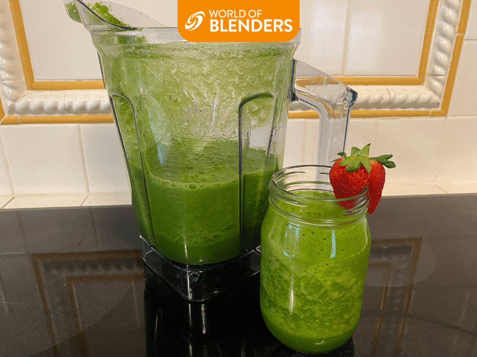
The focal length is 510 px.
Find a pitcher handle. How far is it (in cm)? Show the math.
Position in the image: (324, 105)
Endpoints: (307, 64), (338, 156)
Size in pixels = √((338 − 307)² + (156 − 64)²) = 97 px
True size ≈ 8.0 cm
Distance = focal length × true size ÷ size in pixels = 510 × 8.0 ÷ 97 = 42.1 cm
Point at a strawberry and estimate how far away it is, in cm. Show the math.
Position in the image: (359, 175)
Endpoints: (332, 186), (394, 163)
Size in pixels = √((394 − 332)² + (186 − 163)²) = 66 px
True size ≈ 4.4 cm
Distance = focal length × true size ÷ size in pixels = 510 × 4.4 ÷ 66 = 34.0 cm
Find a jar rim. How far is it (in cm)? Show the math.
Position in the image: (303, 199)
Endpoints: (271, 177), (369, 200)
Size in pixels = √((369 − 271)² + (200 − 177)²) = 101 px
True size ≈ 7.2 cm
Distance = focal length × true size ÷ size in pixels = 510 × 7.2 ÷ 101 = 36.4 cm
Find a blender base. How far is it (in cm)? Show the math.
Position in the image: (198, 274)
Endpoints: (144, 272), (258, 272)
Size in pixels = 258 − 144 = 114 px
True size ≈ 9.6 cm
Distance = focal length × true size ÷ size in pixels = 510 × 9.6 ÷ 114 = 42.9 cm
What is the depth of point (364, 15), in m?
0.58
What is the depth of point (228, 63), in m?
0.36
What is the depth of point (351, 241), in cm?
35.1
